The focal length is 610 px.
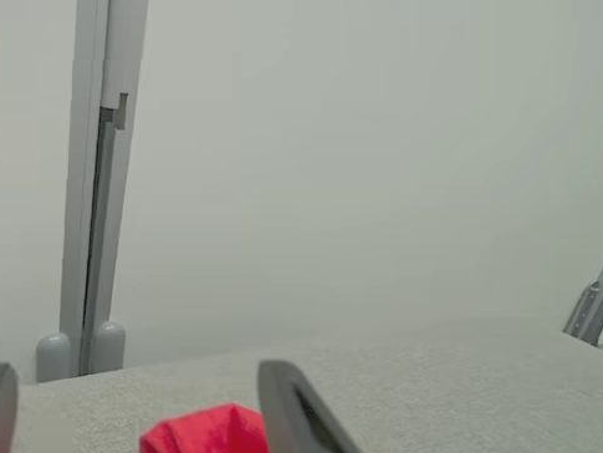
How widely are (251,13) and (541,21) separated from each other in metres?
0.40

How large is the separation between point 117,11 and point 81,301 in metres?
0.29

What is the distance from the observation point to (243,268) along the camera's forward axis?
0.75 meters

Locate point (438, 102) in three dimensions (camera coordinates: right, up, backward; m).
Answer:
(0.159, 0.145, -0.833)

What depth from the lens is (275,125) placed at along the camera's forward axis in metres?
0.71

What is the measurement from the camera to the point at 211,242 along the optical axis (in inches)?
28.10

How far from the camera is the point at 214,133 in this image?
669mm

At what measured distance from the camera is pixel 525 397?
1.731 feet

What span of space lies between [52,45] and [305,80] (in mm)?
277

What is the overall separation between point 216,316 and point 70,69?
34.8 centimetres

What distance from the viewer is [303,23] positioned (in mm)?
689

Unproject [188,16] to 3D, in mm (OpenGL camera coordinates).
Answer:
(-107, 196, -606)

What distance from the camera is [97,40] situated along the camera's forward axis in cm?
56.2

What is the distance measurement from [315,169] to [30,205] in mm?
335

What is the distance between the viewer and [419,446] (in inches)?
16.11

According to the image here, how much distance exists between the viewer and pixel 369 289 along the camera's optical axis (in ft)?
2.93

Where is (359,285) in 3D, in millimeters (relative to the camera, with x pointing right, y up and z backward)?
(79, -83, -878)

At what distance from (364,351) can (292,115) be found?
29.4cm
